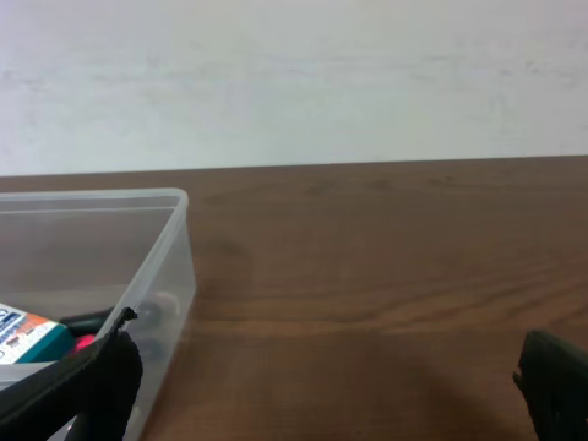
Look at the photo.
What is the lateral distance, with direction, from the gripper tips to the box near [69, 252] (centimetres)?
Left by 23.5 cm
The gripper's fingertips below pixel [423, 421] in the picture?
No
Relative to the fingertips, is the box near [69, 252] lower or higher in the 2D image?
Higher
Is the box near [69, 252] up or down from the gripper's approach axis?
Down
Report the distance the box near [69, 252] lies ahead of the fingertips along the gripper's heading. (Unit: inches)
9.4 in
